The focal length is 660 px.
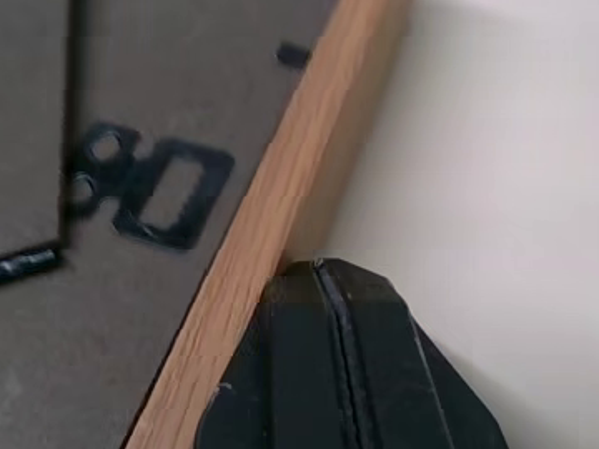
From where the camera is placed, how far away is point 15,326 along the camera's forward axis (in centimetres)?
9.8

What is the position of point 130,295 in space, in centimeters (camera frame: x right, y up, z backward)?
(-2.5, -1.1, -9.7)

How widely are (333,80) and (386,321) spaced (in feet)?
0.172

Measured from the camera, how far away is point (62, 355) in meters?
0.094

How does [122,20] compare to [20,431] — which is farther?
[122,20]

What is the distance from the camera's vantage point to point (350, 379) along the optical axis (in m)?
0.066

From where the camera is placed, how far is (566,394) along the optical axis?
0.107 meters

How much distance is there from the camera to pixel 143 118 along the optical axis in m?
0.116

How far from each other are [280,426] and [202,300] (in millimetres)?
34

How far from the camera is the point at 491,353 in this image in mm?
112

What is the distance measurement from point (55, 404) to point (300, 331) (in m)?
0.041

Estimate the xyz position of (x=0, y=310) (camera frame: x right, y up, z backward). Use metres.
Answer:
(-0.047, -0.013, -0.100)

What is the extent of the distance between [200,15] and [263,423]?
3.48 inches

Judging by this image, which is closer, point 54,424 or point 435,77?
point 54,424

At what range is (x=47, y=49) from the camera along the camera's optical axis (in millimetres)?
127

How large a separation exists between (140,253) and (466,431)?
0.187ft

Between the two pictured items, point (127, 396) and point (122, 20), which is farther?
point (122, 20)

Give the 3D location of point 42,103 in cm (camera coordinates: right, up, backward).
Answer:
(-4.8, 2.3, -12.0)

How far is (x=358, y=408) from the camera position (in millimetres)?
63

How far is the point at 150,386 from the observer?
8.8cm

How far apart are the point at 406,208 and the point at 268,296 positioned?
0.186 ft
